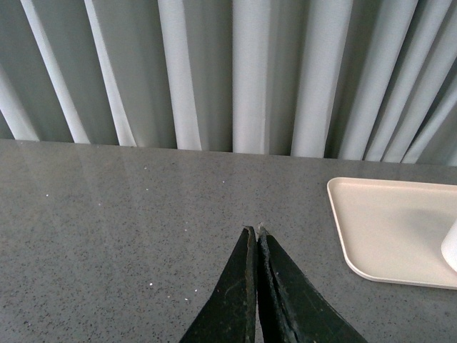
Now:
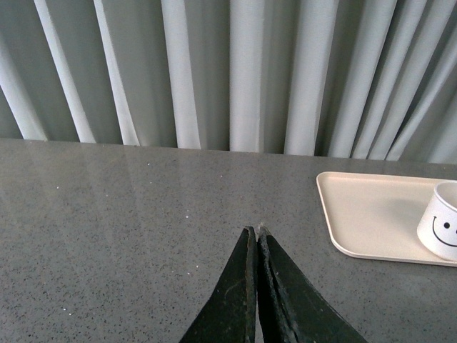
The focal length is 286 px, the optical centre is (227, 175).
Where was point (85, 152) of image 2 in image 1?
[78, 154]
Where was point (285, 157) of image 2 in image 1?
[293, 159]
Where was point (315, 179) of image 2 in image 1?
[326, 186]
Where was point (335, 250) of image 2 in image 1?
[349, 271]
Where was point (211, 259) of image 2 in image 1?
[212, 281]
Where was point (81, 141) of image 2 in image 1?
[75, 141]
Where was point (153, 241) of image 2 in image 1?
[148, 259]
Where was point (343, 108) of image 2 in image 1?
[356, 107]
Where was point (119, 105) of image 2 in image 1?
[113, 104]
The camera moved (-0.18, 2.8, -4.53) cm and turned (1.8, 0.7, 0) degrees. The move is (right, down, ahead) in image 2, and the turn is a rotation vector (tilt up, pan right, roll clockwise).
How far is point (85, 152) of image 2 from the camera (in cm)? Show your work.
In image 1: (78, 154)
Lens distortion: small
With the camera's turn undone = (78, 154) rotated by (-1.8, -0.7, 0) degrees = (74, 163)
Parallax in x = 74 - 85 = -11 px
Pixels from centre = 74 - 227 = -153 px
Depth = (focal length * move right - pixels from centre * move ahead) / parallax = (286 * (-0.18) - (-153) * (-4.53)) / (-11) = (-51.48 - 693.09) / (-11) = -744.57 / (-11) = 67.7 cm
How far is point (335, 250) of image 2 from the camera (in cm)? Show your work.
In image 1: (349, 271)
Lens distortion: small
With the camera's turn undone = (349, 271) rotated by (-1.8, -0.7, 0) degrees = (346, 281)
Parallax in y = 281 - 250 = 31 px
Pixels from centre = 281 - 175 = 106 px
Depth = (focal length * move down - pixels from centre * move ahead) / parallax = (286 * 2.8 - 106 * (-4.53)) / 31 = (800.8 - (-480.18)) / 31 = 1280.98 / 31 = 41.3 cm
